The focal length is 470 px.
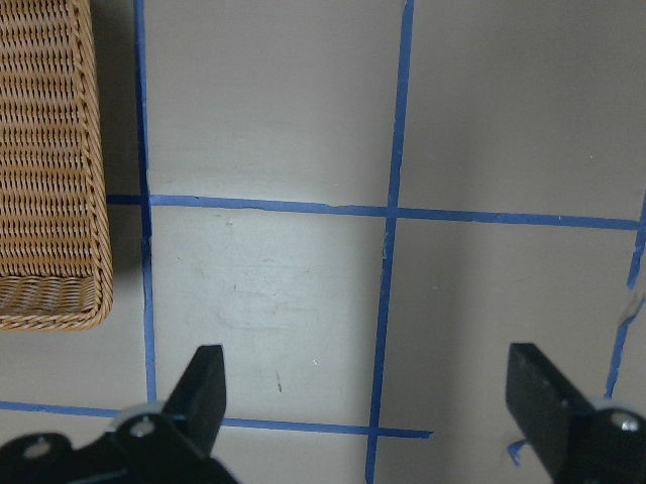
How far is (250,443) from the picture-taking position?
50.7 cm

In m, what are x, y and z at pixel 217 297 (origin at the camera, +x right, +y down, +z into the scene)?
(-0.114, 0.058, 0.472)

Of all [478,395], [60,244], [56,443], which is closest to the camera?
[56,443]

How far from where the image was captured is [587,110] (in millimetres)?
421

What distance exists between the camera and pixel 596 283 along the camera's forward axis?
45.5 centimetres

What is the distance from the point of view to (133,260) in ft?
1.53

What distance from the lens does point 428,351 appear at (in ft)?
1.56

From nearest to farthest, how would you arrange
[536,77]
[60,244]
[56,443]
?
[56,443]
[536,77]
[60,244]

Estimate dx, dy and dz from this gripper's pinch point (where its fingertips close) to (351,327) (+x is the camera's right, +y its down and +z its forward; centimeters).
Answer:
(0.9, 4.9, 31.5)

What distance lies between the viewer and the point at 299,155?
1.440ft

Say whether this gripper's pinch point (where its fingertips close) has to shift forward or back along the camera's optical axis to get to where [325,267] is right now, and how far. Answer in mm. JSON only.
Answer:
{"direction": "forward", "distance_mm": 302}

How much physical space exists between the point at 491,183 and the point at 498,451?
0.28m

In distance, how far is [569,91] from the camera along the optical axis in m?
0.42

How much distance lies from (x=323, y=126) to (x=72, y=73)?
22.6 cm

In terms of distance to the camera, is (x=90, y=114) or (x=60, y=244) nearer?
(x=90, y=114)

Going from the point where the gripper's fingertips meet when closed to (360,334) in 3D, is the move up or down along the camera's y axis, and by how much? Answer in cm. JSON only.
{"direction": "down", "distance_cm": 5.6}

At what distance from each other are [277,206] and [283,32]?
0.15 m

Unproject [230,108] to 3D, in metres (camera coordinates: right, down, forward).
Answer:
(-0.092, -0.121, 0.432)

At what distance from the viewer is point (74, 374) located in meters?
0.49

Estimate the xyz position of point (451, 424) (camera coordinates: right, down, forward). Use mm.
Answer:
(126, 192, 493)

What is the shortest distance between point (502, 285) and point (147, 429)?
1.362 feet

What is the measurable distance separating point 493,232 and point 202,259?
0.924ft

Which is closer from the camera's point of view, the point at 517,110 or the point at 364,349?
the point at 517,110

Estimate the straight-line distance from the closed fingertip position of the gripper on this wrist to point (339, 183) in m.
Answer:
0.30

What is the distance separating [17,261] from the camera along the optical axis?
45.1cm

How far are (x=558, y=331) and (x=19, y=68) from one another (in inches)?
21.96

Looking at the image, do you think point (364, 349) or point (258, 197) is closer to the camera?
point (258, 197)
